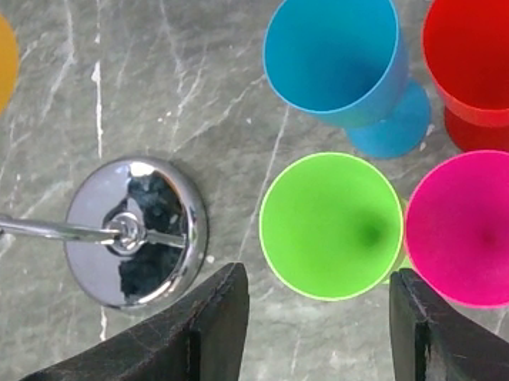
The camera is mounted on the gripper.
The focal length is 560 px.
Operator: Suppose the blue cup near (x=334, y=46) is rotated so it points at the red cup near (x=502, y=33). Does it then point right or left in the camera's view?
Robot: right
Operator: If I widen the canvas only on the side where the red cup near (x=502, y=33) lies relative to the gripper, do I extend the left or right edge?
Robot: right
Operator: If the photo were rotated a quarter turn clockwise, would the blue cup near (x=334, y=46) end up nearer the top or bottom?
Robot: bottom
